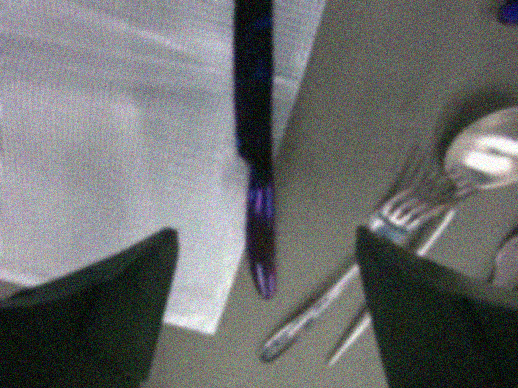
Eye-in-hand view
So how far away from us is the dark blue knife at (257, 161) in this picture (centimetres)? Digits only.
17.2

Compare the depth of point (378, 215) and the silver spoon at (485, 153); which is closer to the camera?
silver spoon at (485, 153)

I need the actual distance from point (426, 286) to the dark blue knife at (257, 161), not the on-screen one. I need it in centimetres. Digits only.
10.9

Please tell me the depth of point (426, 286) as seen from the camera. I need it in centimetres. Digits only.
8.3

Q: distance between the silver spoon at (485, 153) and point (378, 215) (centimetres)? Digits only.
6.2

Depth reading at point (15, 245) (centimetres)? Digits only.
20.6

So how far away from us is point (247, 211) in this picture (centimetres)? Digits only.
18.7

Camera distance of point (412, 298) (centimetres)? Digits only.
9.1

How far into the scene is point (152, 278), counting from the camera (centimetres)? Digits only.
11.8

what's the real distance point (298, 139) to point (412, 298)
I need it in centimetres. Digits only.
10.3

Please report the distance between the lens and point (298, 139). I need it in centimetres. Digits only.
17.1

